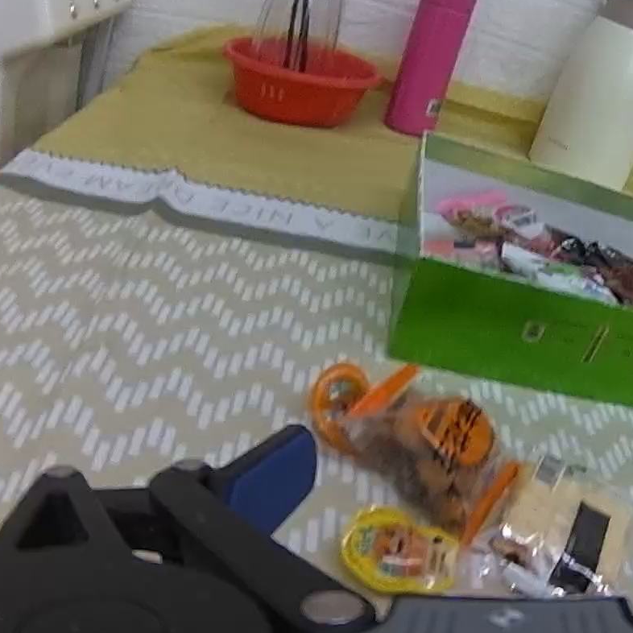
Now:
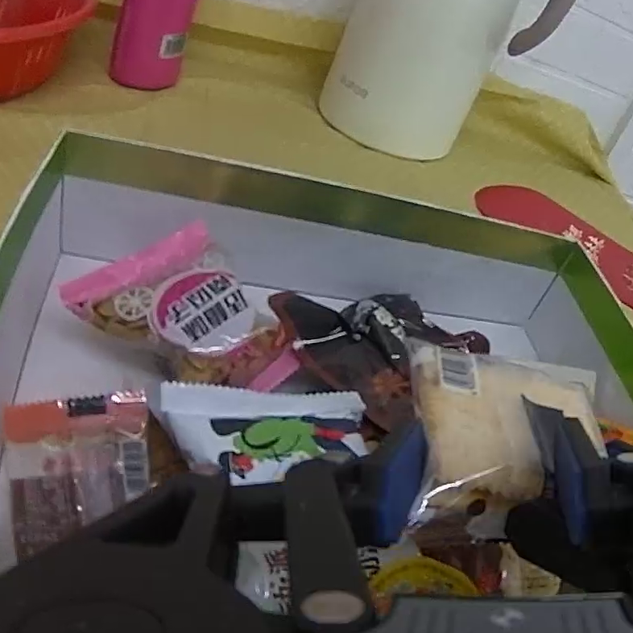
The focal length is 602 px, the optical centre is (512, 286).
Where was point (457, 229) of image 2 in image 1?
out of view
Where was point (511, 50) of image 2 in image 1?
out of view
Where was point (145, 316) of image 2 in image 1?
[487, 217]
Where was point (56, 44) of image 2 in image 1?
[360, 96]
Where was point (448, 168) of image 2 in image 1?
hidden
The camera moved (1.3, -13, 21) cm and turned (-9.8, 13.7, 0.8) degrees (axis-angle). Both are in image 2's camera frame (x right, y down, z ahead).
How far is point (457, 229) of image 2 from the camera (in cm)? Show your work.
In image 1: out of view, so can't triangulate
Estimated depth: about 30.4 cm
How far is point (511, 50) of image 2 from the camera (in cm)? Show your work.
In image 1: out of view, so can't triangulate
Estimated depth: about 45.0 cm
